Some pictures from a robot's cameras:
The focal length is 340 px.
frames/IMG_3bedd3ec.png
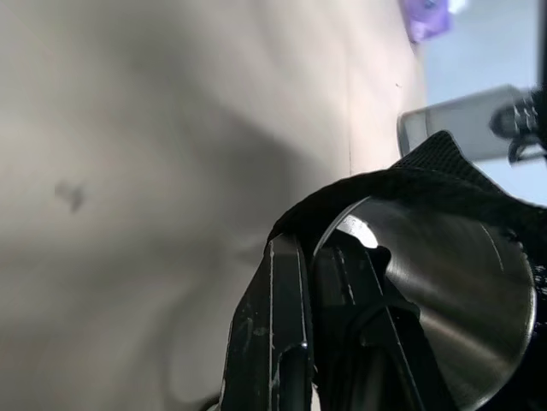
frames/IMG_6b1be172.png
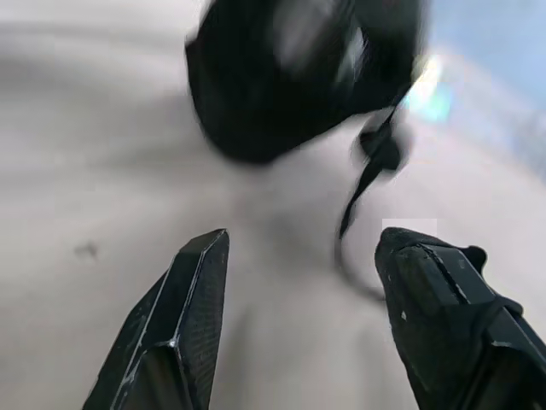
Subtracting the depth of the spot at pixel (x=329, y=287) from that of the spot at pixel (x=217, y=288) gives -2.7 in.
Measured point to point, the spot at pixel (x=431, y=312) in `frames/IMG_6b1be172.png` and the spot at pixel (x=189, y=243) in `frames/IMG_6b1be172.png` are 2.3 in apart.
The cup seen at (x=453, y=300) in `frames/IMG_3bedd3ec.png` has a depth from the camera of 4.4 in.
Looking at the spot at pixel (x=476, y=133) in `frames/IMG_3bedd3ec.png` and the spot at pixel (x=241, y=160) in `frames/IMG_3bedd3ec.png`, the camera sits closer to the spot at pixel (x=241, y=160) in `frames/IMG_3bedd3ec.png`.
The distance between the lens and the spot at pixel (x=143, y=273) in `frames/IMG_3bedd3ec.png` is 4.4 in.
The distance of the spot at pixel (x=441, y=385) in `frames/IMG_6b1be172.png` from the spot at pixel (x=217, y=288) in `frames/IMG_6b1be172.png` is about 2.1 in.
